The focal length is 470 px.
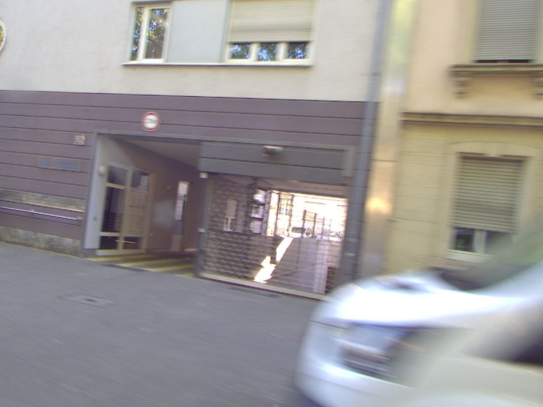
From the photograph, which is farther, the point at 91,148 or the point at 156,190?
the point at 156,190

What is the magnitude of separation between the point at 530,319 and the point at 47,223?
11316 mm

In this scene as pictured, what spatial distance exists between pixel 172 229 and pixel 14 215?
504 centimetres

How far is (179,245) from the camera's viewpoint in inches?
630

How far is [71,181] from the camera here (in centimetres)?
1096

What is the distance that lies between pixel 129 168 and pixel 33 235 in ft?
9.95

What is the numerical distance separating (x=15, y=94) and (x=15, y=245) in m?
3.83

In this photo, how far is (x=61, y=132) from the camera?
441 inches

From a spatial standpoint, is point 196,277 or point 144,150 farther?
point 144,150

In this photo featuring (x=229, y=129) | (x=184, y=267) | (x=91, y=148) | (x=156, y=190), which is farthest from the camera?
(x=156, y=190)

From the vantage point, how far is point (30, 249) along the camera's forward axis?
36.6 feet

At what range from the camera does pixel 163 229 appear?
14.5 m

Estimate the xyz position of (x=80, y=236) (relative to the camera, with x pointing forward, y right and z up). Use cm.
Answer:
(1084, -464, -77)

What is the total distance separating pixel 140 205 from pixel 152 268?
297 centimetres

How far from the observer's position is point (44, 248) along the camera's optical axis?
11043mm

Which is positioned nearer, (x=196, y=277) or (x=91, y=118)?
(x=196, y=277)

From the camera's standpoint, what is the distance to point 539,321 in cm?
194

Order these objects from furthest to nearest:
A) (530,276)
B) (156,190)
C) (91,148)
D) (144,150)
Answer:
(156,190) > (144,150) > (91,148) > (530,276)

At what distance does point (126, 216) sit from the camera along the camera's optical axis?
12.6m

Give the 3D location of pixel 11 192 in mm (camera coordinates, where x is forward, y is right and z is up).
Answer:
(11507, -6821, 285)

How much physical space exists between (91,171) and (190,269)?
338 centimetres

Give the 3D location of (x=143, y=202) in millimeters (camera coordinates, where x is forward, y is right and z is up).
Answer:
(13422, -3808, 24)

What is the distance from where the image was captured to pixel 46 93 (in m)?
11.4
